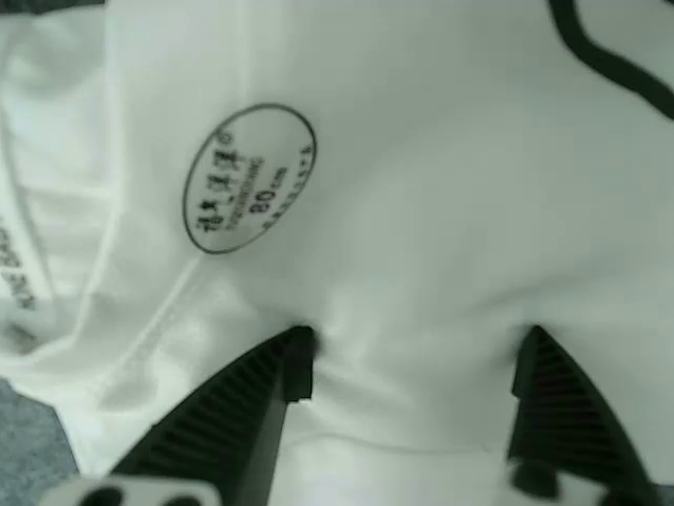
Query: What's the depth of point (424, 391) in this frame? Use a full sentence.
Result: Seen from the camera, point (424, 391) lies at a depth of 13.0 centimetres.
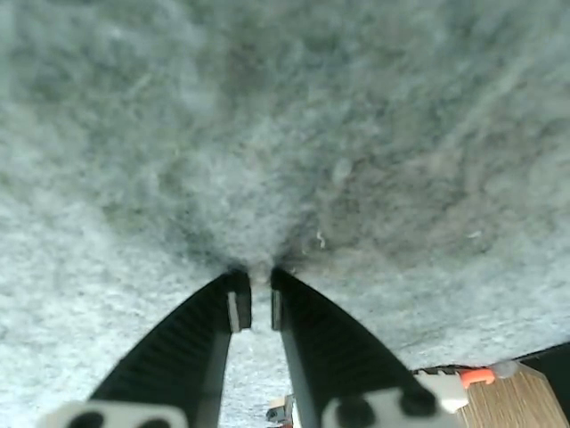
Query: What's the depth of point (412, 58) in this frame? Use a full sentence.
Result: Seen from the camera, point (412, 58) lies at a depth of 7.9 centimetres.
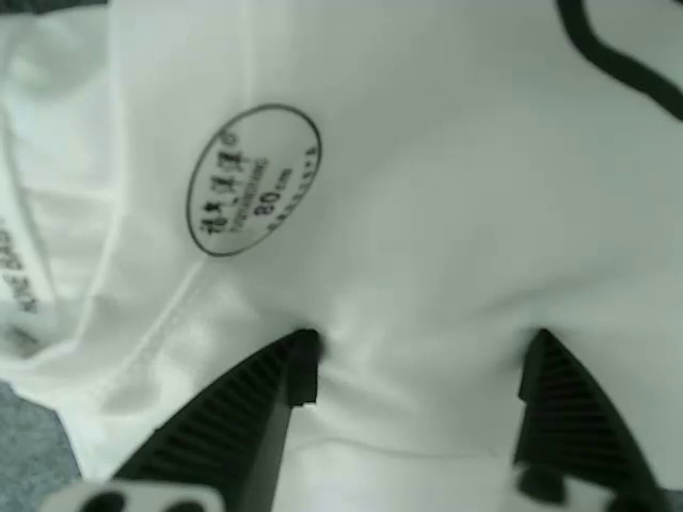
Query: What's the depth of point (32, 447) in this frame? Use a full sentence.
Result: Seen from the camera, point (32, 447) lies at a depth of 12.6 centimetres.
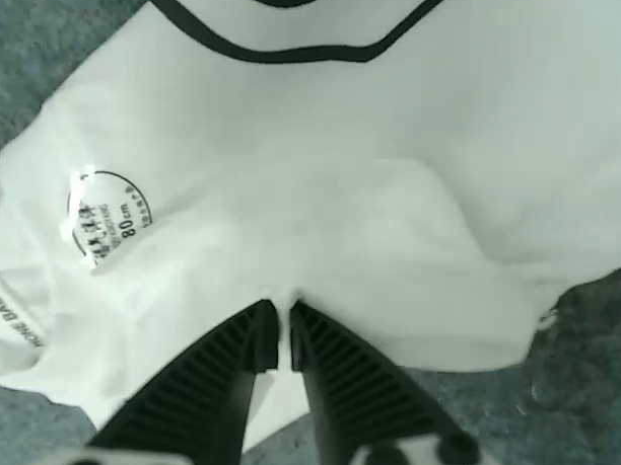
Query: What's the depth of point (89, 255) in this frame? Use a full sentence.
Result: Seen from the camera, point (89, 255) lies at a depth of 12.8 centimetres.
